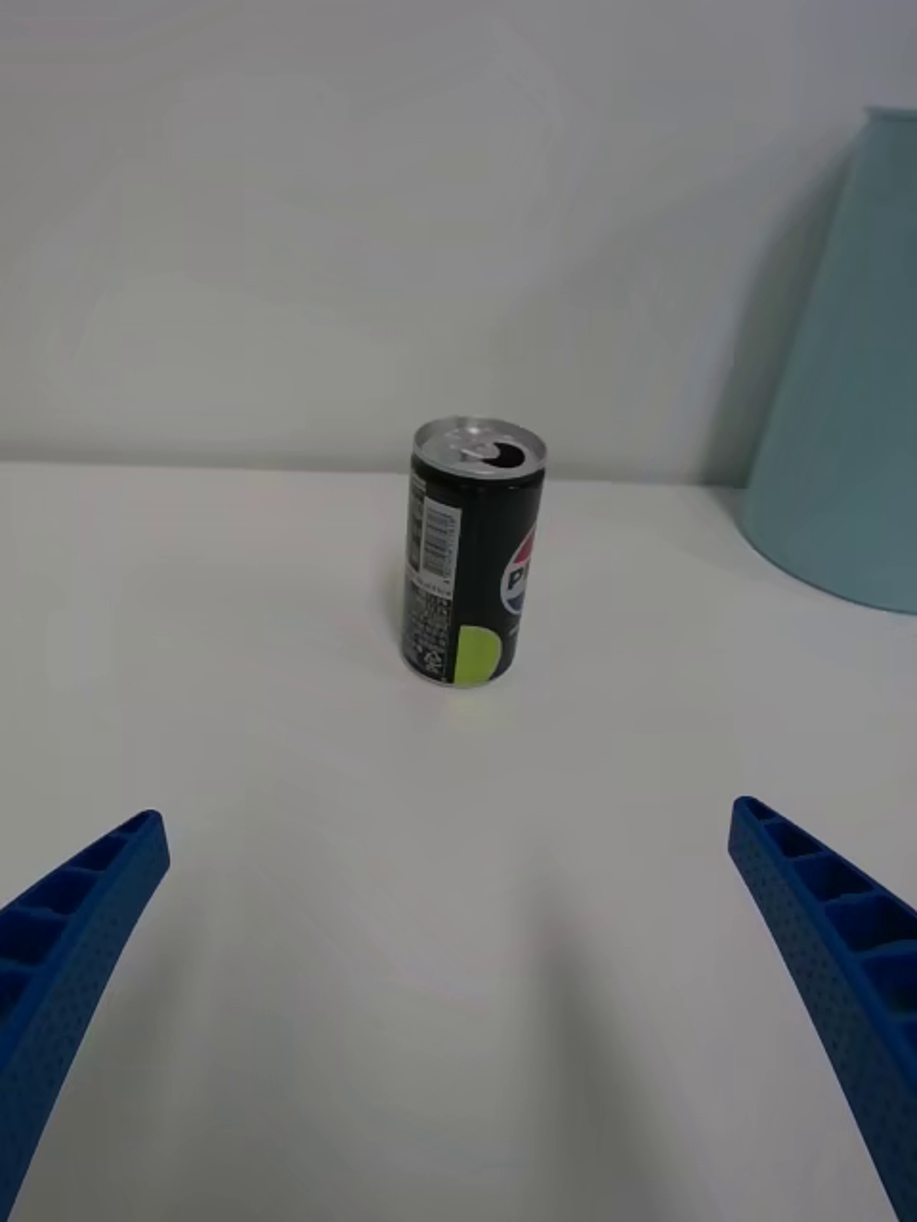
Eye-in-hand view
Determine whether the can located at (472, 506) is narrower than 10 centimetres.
yep
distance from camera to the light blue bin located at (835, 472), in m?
0.399 metres
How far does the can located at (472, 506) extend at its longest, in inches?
4.4 inches
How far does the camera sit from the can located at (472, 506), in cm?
27.4 centimetres
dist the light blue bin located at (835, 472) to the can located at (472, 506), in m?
0.236 metres
